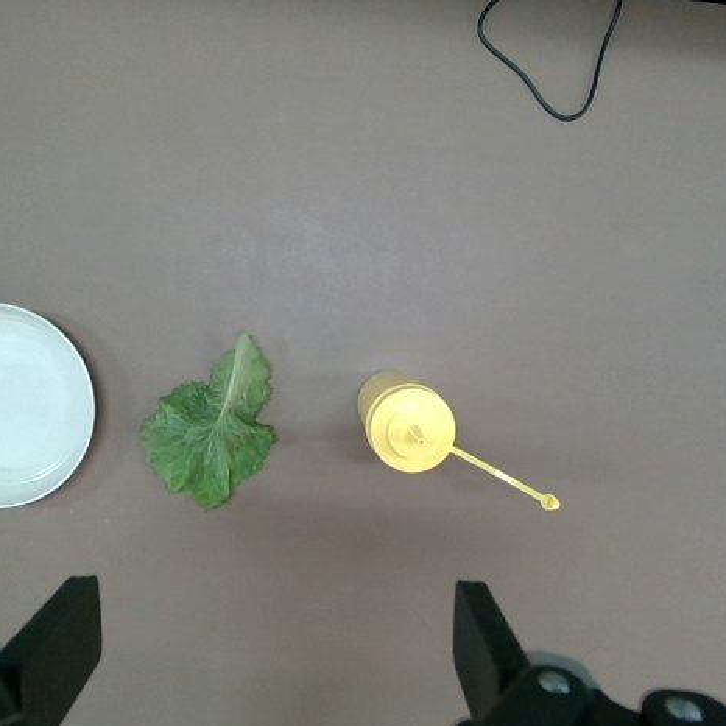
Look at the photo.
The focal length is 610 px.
the leaf L/R = left
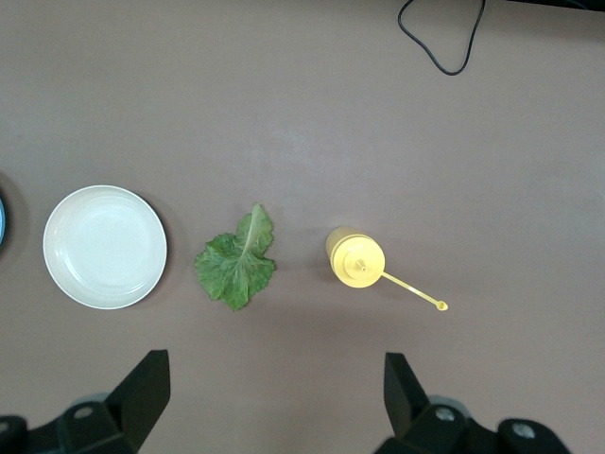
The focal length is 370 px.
the leaf L/R = left
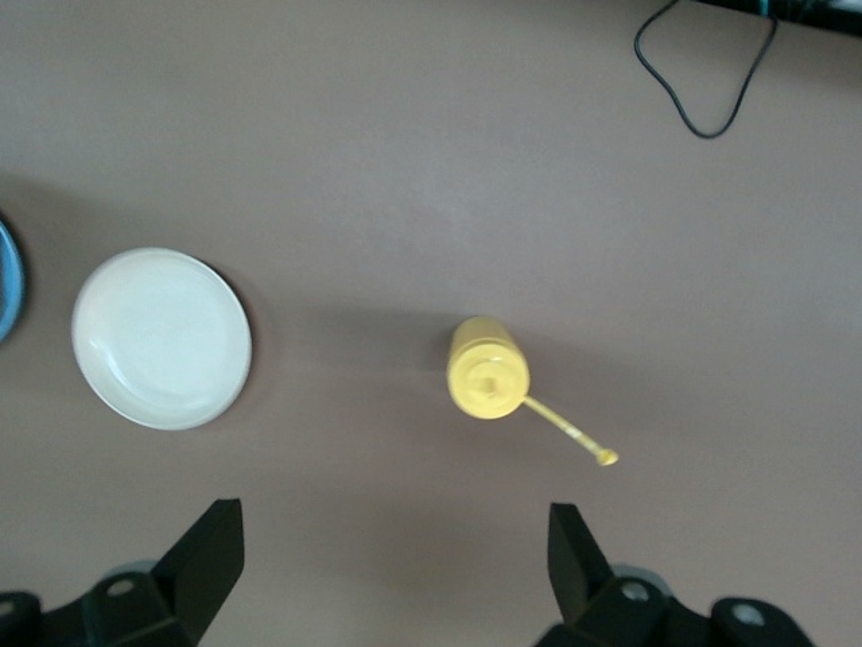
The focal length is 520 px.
the yellow squeeze bottle at 489,374 L/R = right
